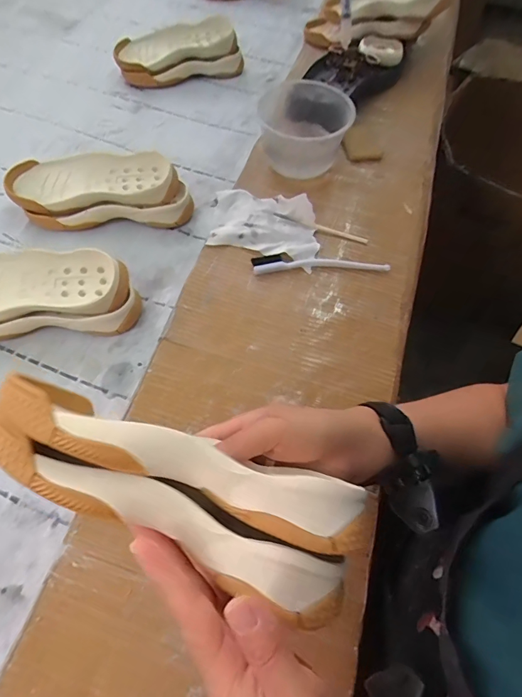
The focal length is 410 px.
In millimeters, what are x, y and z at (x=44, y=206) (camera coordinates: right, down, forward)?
(-291, -190, 554)

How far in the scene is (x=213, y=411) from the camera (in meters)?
0.42

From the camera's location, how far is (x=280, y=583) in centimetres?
20.4

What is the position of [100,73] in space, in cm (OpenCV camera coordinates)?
(-29.8, -51.0, 76.6)

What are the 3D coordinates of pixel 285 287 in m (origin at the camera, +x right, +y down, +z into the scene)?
(0.030, -0.074, 0.502)

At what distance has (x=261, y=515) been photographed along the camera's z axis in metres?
0.21

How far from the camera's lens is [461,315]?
1166 mm

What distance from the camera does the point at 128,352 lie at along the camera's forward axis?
0.48 m

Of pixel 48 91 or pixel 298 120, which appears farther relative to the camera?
pixel 48 91

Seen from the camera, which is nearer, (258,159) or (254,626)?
(254,626)

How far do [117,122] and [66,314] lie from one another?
420 mm

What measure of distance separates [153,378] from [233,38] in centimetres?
69.5

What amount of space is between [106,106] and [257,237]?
439 mm

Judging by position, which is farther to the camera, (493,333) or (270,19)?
(493,333)

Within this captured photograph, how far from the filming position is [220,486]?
21.8 centimetres

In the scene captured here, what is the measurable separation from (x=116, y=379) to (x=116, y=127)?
481 millimetres

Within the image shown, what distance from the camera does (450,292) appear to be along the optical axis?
1.12 meters

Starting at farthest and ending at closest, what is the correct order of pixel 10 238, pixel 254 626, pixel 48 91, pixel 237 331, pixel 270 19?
pixel 270 19
pixel 48 91
pixel 10 238
pixel 237 331
pixel 254 626

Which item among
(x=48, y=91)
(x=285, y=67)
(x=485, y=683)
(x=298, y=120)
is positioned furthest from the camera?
(x=285, y=67)

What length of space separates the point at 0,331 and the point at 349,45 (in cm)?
72.0

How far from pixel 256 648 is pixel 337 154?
24.52 inches

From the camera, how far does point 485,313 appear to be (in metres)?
1.14

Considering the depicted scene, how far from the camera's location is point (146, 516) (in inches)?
8.57
